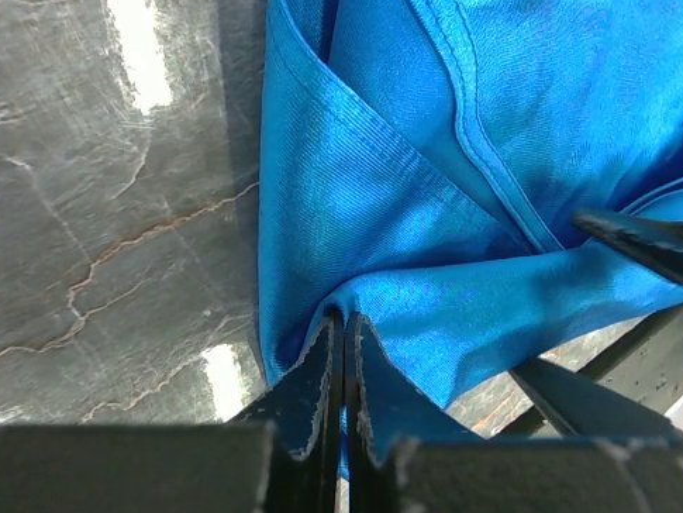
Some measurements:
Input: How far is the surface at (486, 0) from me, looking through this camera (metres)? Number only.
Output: 0.148
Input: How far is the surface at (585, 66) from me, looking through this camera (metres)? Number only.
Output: 0.187
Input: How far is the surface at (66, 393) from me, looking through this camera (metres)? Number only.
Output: 0.117
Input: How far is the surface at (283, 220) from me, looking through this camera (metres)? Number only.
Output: 0.130
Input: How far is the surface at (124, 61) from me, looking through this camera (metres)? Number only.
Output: 0.098
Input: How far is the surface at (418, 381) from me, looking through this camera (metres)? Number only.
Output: 0.169
